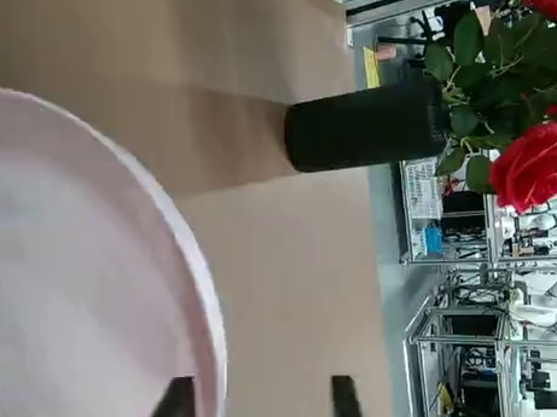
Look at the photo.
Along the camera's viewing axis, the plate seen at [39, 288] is 192 millimeters out.
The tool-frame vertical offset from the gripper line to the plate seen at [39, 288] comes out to 26 millimeters up.
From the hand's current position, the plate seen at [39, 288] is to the left.
